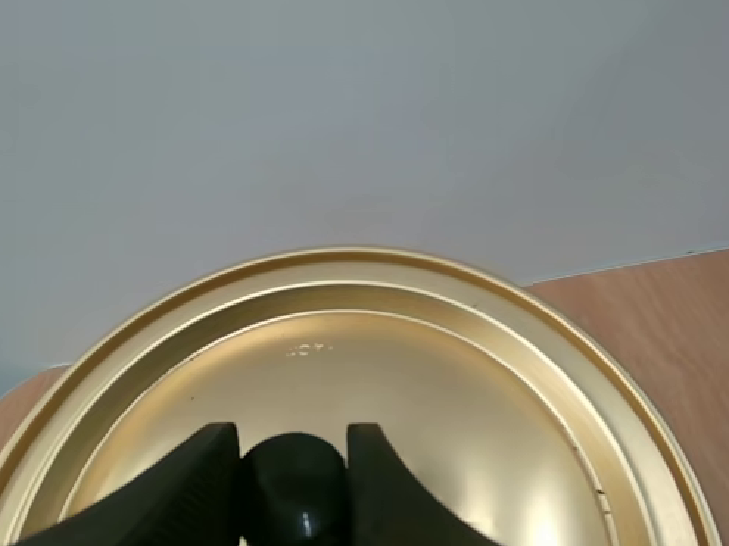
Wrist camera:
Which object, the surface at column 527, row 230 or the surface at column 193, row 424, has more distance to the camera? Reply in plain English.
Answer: It's the surface at column 527, row 230.
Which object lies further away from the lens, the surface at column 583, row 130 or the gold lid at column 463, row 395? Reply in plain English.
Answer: The surface at column 583, row 130 is deeper.
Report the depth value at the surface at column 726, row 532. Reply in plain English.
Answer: Looks like 23.0 cm.
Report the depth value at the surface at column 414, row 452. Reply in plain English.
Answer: 15.4 cm.
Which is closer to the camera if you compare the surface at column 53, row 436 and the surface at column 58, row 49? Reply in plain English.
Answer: That's the surface at column 53, row 436.
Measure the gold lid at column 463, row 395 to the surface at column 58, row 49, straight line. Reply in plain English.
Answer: 24.2 cm
